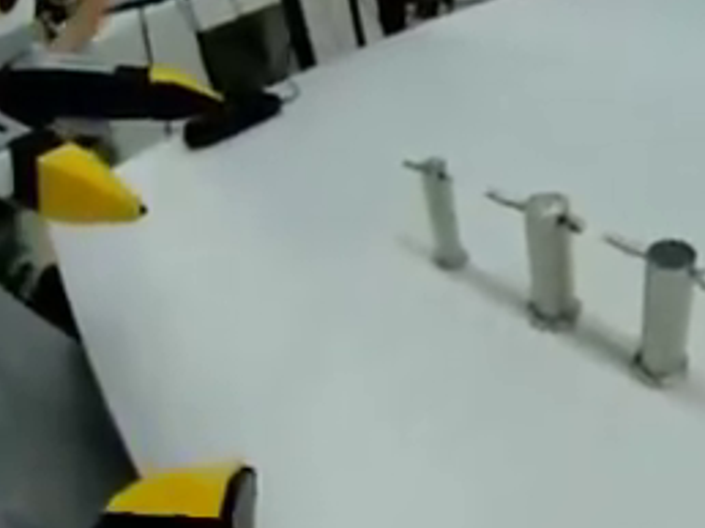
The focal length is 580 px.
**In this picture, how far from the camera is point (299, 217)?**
The camera is 40.9 cm from point (299, 217).

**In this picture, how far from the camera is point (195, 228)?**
The camera is 43.9 cm from point (195, 228).

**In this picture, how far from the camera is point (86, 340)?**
The camera is 35.6 cm from point (86, 340).

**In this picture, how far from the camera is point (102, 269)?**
The camera is 42.8 cm from point (102, 269).

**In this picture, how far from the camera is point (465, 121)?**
The camera is 47.0 cm from point (465, 121).

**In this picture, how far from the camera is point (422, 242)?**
The camera is 34.6 cm from point (422, 242).

